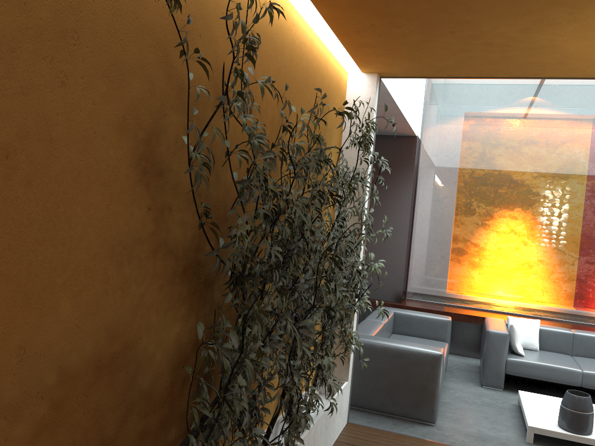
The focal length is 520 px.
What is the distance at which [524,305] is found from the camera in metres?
7.28

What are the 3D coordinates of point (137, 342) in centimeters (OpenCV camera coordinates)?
(-58, 44, 188)

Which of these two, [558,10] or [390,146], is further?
[390,146]

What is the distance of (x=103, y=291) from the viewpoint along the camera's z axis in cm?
168

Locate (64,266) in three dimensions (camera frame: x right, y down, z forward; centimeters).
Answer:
(-68, 13, 151)

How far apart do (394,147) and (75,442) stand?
21.0 feet

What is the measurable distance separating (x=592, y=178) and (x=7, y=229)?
7.45m

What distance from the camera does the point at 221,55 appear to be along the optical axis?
2272mm

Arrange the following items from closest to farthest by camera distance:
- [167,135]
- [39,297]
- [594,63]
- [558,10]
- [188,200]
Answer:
[39,297] → [167,135] → [188,200] → [558,10] → [594,63]

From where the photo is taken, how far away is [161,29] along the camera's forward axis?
1.84m

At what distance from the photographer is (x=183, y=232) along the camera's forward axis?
83.3 inches

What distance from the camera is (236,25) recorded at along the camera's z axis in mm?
1810

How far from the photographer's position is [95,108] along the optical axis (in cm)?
157

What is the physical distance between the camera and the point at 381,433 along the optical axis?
430 centimetres

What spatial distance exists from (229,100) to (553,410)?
4465 mm

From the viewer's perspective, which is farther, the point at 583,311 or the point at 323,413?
the point at 583,311

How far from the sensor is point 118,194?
1703 mm

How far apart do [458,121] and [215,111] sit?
6349mm

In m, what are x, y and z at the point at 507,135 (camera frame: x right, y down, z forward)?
(3.00, -1.26, 7.36)

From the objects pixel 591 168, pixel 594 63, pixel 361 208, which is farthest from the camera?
pixel 591 168

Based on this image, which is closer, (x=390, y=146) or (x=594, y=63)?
(x=594, y=63)

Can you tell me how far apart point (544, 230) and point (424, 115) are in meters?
2.38

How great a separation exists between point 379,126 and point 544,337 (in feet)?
10.9
